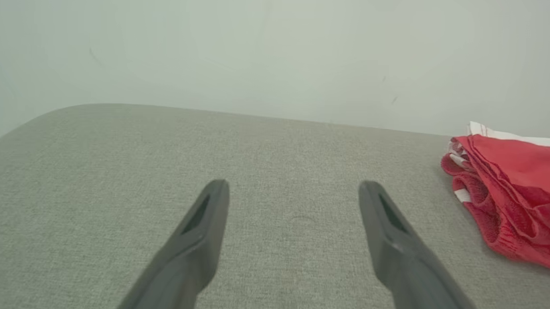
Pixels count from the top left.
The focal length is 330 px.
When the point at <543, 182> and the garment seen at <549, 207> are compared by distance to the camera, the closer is the garment seen at <549, 207>.
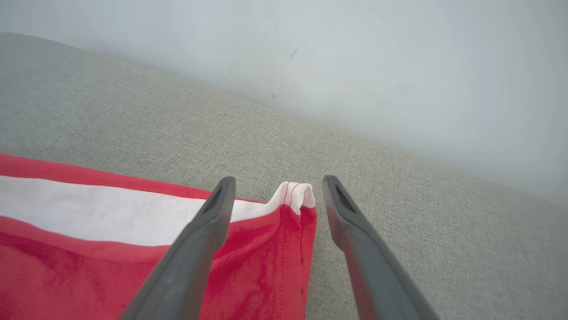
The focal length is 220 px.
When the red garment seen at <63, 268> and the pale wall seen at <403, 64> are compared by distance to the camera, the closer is the red garment.
